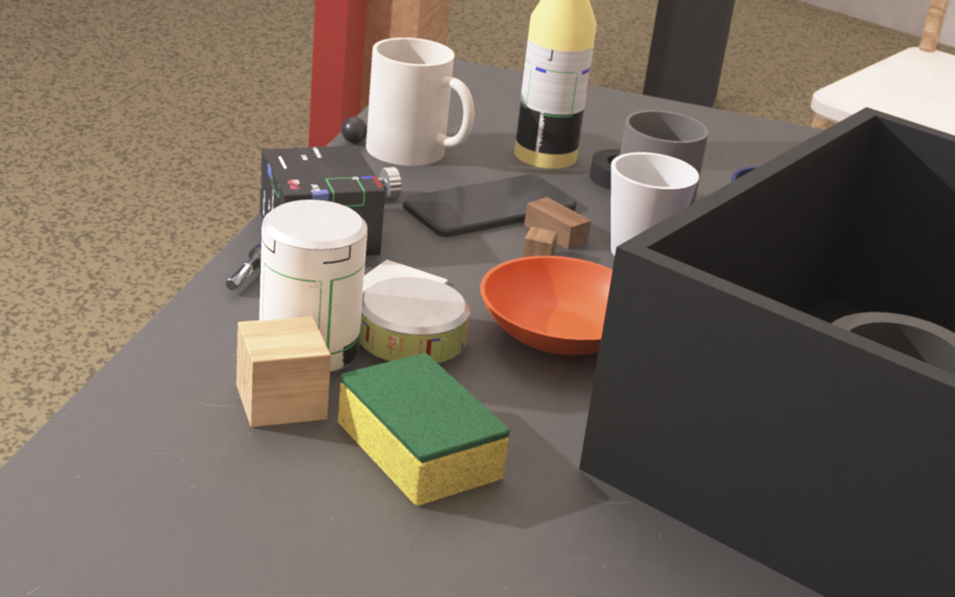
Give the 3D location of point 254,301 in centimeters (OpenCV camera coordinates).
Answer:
(-17.6, 0.2, 110.7)

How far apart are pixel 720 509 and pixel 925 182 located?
0.383 metres

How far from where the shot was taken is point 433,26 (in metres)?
2.633

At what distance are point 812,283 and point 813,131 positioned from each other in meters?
0.451

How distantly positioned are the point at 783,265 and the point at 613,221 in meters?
0.188

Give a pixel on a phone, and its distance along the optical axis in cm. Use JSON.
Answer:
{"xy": [481, 204], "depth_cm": 128.8}

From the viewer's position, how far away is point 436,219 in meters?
1.250

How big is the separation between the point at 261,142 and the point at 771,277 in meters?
2.019

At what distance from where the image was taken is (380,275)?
1.158 meters

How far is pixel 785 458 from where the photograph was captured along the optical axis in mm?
846

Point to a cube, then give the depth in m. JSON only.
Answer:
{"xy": [283, 371], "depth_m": 0.942}

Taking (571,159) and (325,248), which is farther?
(571,159)

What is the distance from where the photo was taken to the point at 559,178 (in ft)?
4.522

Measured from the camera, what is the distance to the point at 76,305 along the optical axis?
2.292 meters

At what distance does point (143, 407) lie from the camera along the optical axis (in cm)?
96.5

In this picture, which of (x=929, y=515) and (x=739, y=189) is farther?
(x=739, y=189)

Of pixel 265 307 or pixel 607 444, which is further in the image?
pixel 265 307

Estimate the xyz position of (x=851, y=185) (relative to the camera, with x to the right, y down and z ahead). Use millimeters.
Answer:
(306, -92, 1147)

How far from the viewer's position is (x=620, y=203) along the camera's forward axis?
47.55 inches
